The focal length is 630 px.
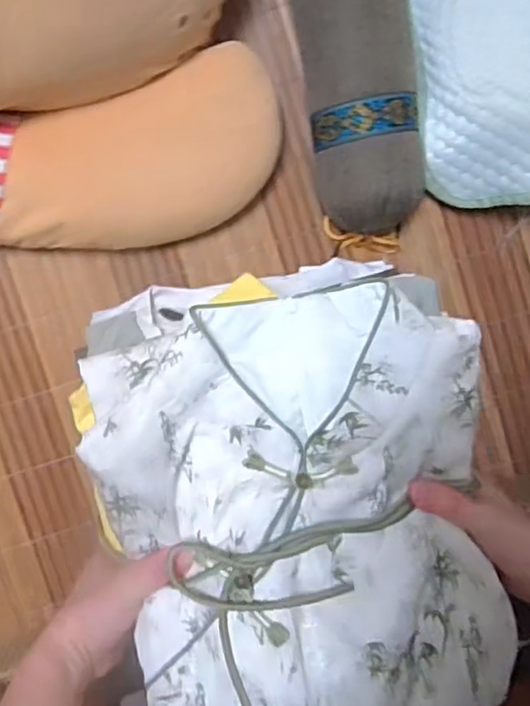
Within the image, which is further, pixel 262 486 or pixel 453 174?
pixel 453 174

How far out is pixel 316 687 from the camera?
42.7 cm

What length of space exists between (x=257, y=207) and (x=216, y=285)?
0.08 m

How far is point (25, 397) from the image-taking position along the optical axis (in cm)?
55.3

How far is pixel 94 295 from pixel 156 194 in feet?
0.37

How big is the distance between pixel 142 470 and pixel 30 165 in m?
0.25

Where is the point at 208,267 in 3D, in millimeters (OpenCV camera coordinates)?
(-54, -80, 563)

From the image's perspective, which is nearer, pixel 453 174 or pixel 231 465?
pixel 231 465

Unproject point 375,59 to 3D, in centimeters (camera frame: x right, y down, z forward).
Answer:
(8.7, -24.1, 50.8)

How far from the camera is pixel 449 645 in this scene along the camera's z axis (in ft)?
1.52

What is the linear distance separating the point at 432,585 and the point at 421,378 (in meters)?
0.14

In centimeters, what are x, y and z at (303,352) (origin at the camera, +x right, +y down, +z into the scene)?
(2.2, -0.3, 42.8)

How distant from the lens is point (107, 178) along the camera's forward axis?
1.582 feet

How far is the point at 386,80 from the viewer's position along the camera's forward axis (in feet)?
1.67

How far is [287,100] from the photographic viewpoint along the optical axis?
54.7cm

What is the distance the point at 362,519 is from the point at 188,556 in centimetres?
12.4

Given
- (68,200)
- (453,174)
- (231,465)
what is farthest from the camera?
(453,174)

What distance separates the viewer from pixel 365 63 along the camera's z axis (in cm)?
50.8

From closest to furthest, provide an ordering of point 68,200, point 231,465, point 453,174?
point 231,465
point 68,200
point 453,174

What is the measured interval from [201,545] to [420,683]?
0.17 meters

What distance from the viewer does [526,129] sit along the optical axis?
504 mm

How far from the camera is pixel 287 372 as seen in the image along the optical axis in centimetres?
42.8

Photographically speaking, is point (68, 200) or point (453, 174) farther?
point (453, 174)
